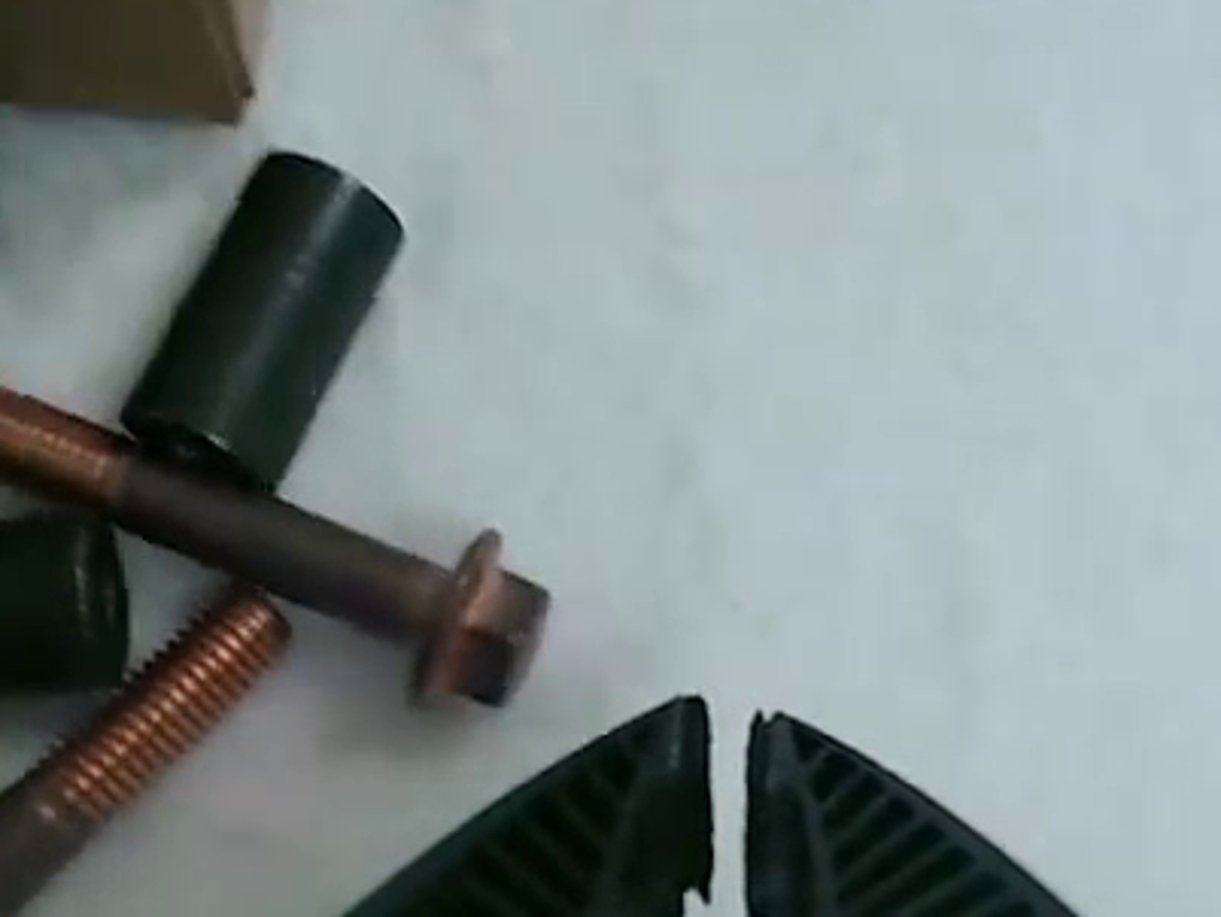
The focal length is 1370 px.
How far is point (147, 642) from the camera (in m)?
0.14
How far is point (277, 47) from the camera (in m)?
0.17
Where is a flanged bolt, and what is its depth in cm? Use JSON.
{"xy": [205, 514], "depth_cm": 13.9}
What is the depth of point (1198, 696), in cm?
17.5
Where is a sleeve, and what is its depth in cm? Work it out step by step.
Pixel: (262, 314)
Endpoints: (194, 460), (342, 174)
Size in the image = √((342 − 194)² + (460 − 174)²) = 322 px
True size ≈ 3.4 cm
Distance = focal length × true size ÷ size in the image = 1370 × 3.4 ÷ 322 = 14.5 cm
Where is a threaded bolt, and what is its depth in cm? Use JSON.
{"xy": [25, 830], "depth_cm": 12.8}
